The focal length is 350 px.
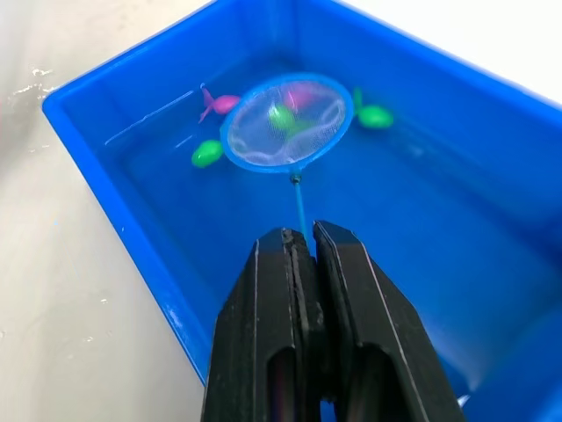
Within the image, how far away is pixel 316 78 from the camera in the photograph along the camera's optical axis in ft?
0.610

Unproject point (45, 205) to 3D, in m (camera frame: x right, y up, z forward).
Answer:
(-0.181, 0.002, 0.261)

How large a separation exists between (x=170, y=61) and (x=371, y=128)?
5.77 inches

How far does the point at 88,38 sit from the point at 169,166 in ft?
0.853

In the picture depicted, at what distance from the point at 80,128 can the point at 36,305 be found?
119mm

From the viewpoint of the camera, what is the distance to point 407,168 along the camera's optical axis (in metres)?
0.210

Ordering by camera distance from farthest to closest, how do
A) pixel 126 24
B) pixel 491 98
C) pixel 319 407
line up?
pixel 126 24
pixel 491 98
pixel 319 407

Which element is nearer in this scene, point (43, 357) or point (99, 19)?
point (43, 357)

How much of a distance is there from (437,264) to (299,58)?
181 mm

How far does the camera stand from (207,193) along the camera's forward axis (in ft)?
0.747

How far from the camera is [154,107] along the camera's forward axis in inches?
9.84

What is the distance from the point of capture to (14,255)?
0.245m

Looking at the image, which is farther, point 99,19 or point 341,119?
point 99,19

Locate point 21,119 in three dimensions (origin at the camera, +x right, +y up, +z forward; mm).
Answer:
(-252, 86, 329)

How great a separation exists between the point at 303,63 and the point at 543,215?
187 mm

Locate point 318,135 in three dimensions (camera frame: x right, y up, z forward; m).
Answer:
(0.019, 0.038, 0.179)

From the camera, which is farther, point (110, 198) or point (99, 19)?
point (99, 19)

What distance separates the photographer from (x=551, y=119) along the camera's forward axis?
0.489 feet

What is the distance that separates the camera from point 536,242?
173 mm

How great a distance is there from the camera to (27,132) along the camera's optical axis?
315 mm

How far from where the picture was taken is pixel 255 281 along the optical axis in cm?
6.4

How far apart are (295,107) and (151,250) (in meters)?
0.106

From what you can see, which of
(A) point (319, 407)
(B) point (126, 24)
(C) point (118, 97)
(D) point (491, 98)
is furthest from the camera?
(B) point (126, 24)
